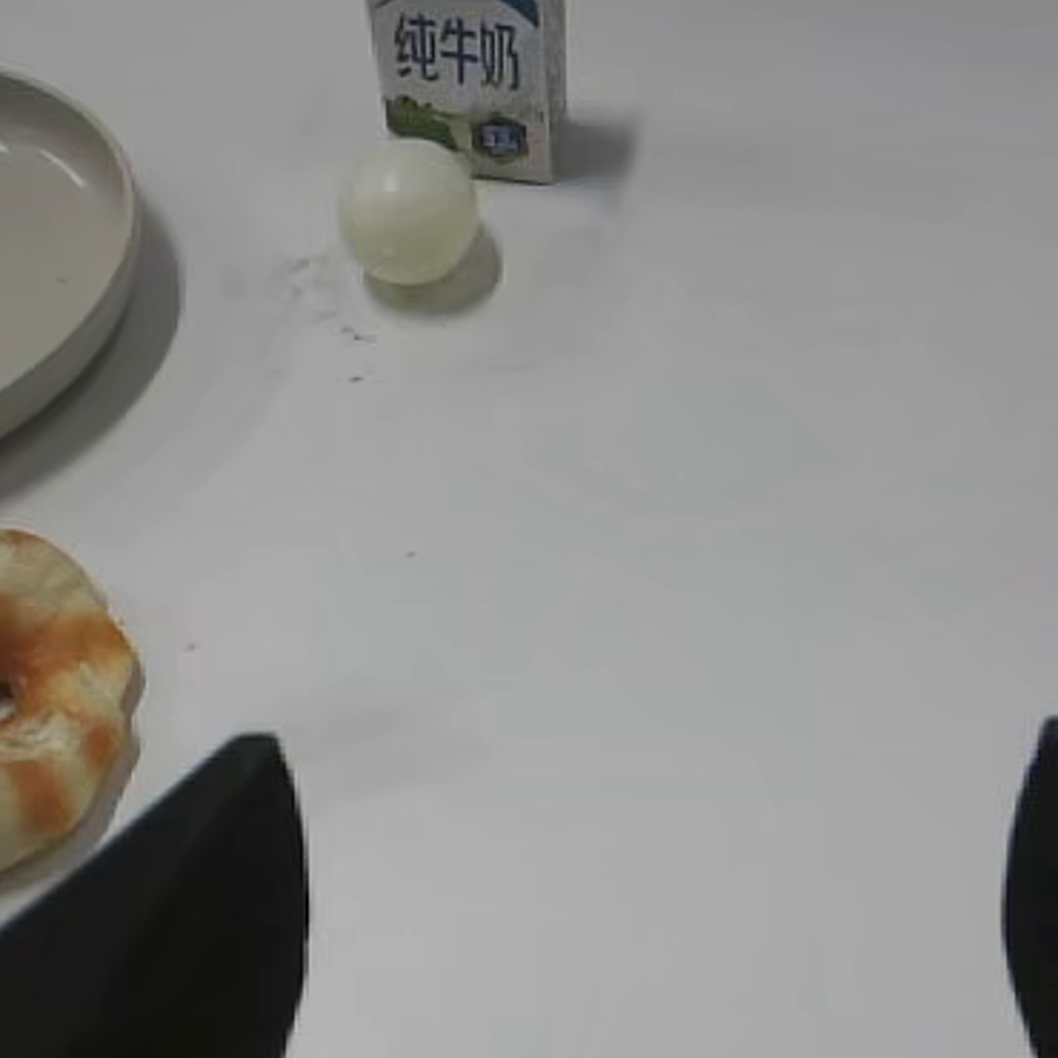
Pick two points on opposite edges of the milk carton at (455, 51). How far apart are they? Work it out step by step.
Physical size: about 6.2 cm
Endpoints: (376, 51), (564, 51)
Apparent size = 564 - 376 = 188 px
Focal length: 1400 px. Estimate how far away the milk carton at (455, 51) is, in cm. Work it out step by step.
Distance = focal length * physical size / apparent size = 1400 * 6.2 / 188 = 46.2 cm
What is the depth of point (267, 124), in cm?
54.2
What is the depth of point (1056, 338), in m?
0.468
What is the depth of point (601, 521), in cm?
42.2
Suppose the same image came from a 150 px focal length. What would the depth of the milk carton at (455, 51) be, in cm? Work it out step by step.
Distance = focal length * physical size / apparent size = 150 * 6.2 / 188 = 4.9 cm
